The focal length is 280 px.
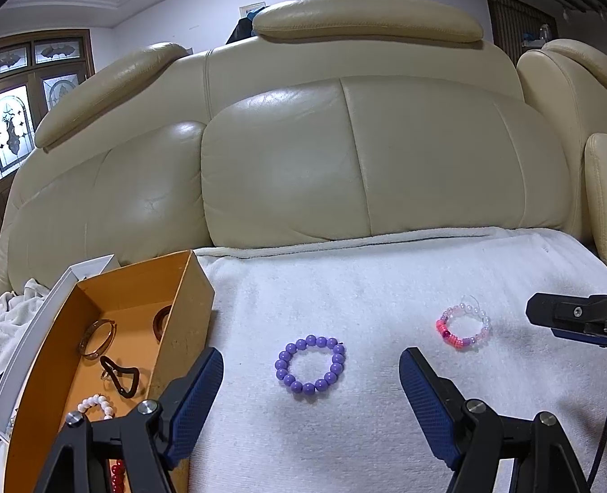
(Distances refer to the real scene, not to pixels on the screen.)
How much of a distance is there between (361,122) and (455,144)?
0.463 ft

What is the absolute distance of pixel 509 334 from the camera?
0.639 feet

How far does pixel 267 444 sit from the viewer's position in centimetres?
15.5

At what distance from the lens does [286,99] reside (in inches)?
15.52

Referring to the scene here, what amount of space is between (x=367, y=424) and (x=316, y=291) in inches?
6.13

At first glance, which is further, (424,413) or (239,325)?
(239,325)

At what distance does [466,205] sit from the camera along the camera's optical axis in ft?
1.129

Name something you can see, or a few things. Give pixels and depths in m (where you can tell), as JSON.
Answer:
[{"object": "white towel", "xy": [354, 441], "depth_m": 0.148}, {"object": "white lid", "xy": [48, 321]}, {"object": "white bead bracelet", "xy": [94, 401]}, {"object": "cream leather sofa", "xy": [354, 149], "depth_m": 0.352}, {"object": "brown bangle", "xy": [97, 336]}, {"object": "purple bead bracelet", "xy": [310, 364]}]

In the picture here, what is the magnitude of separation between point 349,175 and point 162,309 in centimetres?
28.2

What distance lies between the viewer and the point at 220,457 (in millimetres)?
149

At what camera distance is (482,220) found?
348 mm

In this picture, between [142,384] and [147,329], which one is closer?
[142,384]

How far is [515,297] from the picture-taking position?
22.9 cm

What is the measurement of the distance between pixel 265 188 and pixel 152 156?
246 millimetres

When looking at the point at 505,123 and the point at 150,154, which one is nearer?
the point at 505,123

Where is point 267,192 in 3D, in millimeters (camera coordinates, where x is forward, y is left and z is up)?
(381, 51, 76)

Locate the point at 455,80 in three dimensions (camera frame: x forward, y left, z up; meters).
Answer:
(0.427, -0.304, 0.352)

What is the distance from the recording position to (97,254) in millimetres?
402
